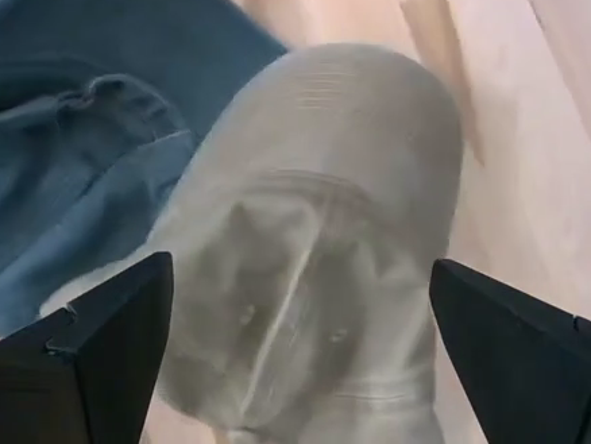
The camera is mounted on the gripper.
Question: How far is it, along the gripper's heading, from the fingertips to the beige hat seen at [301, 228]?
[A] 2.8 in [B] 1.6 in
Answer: A

